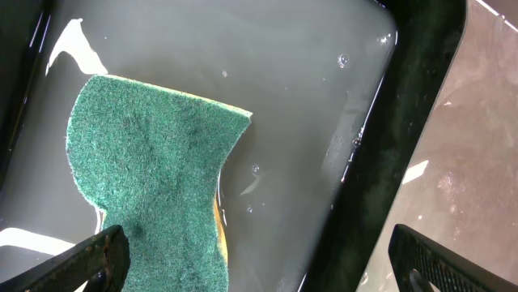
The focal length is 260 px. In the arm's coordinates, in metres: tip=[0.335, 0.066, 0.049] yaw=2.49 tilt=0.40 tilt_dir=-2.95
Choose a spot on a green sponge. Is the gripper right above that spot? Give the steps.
Green sponge: pixel (154, 136)
Where the gripper would land: (229, 188)
Offset right in the image: about -0.035 m
Offset up in the image: about 0.035 m
Image right, in the arm's axes = (cos(yaw), sin(yaw)) = (cos(2.49), sin(2.49)) = (-0.795, 0.606)
Image up, in the arm's axes = (-sin(yaw), cos(yaw)) = (-0.606, -0.795)
Move = offset right * image right + offset up * image up = -0.035 * (-0.795, 0.606) + 0.035 * (-0.606, -0.795) = (0.007, -0.049) m
Goal = tip + move = (0.335, 0.066) + (0.007, -0.049) = (0.342, 0.017) m
Distance to move = sqrt(0.007^2 + (-0.049)^2) = 0.049 m
Lined up (within 0.02 m)? 0.049 >= 0.02, so no
